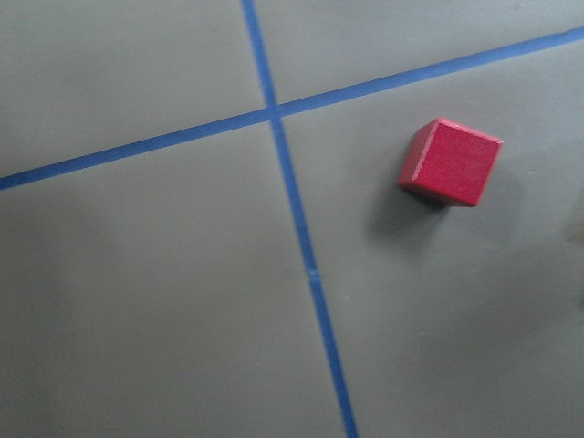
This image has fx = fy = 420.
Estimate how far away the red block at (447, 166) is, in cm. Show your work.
Real span ≈ 5.3 cm
Opposite edges: (435, 199), (463, 126)
Apparent span = sqrt((463 - 435)^2 + (199 - 126)^2) = 78 px
Distance from the camera = focal length * real span / apparent span = 420 * 5.3 / 78 = 28.5 cm
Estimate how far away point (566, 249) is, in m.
0.341
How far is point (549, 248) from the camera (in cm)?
34.1
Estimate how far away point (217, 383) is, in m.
0.348
